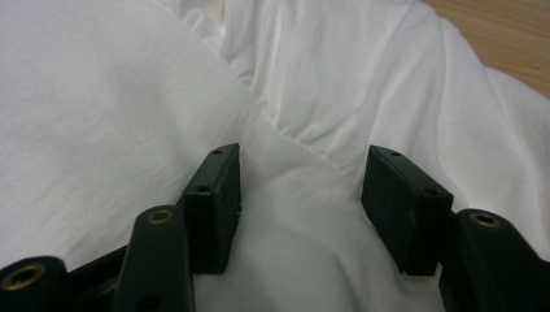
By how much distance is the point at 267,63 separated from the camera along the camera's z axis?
16.2cm

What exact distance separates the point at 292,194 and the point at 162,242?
0.205ft

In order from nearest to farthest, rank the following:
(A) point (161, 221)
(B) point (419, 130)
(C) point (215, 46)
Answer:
(A) point (161, 221), (B) point (419, 130), (C) point (215, 46)

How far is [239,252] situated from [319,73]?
4.06 inches

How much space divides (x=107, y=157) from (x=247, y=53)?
3.71 inches

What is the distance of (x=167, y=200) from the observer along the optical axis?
10.9 cm

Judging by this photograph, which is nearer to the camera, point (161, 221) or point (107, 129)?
point (161, 221)

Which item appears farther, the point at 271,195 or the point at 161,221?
the point at 271,195

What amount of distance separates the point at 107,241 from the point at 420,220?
0.320 ft

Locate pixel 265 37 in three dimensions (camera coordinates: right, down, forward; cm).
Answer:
(-0.5, -7.0, 16.6)

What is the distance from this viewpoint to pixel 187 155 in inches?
5.00

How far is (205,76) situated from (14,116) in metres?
0.097

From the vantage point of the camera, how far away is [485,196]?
111 mm

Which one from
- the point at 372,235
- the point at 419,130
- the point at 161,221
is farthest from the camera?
the point at 419,130

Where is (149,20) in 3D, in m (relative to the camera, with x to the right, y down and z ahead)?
(-0.083, -0.091, 0.188)

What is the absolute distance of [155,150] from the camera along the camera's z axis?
130 mm

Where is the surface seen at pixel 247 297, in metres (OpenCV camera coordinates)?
(-0.008, 0.042, 0.083)

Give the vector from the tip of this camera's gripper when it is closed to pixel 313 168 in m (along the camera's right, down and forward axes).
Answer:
(0.008, -0.001, 0.011)

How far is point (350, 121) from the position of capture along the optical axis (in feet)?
0.445

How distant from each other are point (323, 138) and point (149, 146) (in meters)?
0.081

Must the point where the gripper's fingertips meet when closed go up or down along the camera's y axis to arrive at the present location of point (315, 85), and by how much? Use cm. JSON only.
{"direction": "up", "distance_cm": 4.3}

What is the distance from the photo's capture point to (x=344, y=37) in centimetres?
16.3

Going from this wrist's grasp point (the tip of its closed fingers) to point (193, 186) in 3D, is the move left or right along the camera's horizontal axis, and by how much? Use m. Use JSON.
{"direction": "left", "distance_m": 0.030}

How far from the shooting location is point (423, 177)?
0.259ft

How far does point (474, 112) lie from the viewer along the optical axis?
133mm

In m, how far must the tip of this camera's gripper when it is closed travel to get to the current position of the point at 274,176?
0.013

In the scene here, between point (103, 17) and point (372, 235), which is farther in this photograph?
point (103, 17)
